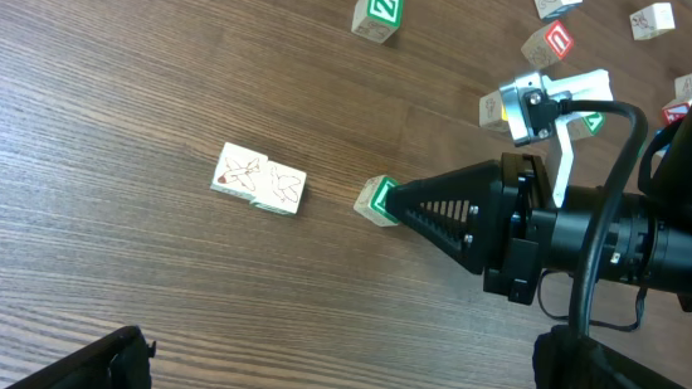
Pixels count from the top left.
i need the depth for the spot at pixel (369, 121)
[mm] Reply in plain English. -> About 345 mm from the camera.
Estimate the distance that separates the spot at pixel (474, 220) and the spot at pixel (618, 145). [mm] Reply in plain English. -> Around 314 mm, point to point.
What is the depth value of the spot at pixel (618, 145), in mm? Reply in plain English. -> I'd say 458 mm.
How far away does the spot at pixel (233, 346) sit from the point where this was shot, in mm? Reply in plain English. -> Roughly 289 mm.
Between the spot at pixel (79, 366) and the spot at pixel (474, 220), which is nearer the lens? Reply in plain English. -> The spot at pixel (79, 366) sits closer.
